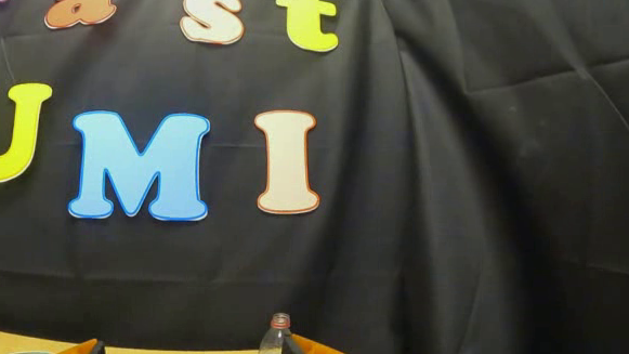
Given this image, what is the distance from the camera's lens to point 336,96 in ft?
3.267

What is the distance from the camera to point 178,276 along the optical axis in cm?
76.2

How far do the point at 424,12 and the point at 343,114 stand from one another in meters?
0.499

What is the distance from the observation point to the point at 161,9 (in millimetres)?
867

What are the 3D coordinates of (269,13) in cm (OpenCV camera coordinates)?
(-10.0, -58.4, 99.5)

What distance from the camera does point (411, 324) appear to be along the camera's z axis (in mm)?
781

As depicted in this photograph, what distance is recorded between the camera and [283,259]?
0.861 meters

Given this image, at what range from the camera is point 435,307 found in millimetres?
729

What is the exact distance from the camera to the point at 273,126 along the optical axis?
35.82 inches

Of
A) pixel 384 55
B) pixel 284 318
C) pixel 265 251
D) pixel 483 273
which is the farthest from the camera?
pixel 384 55

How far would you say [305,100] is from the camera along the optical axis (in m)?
0.960

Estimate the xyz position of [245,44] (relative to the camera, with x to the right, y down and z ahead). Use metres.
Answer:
(-0.173, -0.434, 0.935)

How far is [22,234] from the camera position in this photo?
62.3cm

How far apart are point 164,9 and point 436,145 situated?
88.2 cm

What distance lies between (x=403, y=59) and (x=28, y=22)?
1161 millimetres

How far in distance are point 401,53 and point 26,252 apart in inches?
49.82

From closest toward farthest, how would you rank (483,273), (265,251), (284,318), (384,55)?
(284,318)
(483,273)
(265,251)
(384,55)

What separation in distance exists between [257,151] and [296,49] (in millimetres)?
388

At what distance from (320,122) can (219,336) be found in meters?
0.691

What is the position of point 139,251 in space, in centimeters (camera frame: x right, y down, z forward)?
(-40.9, 20.4, 73.6)

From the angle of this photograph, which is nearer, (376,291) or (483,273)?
(483,273)

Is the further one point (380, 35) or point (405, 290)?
point (380, 35)

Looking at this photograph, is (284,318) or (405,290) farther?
(405,290)
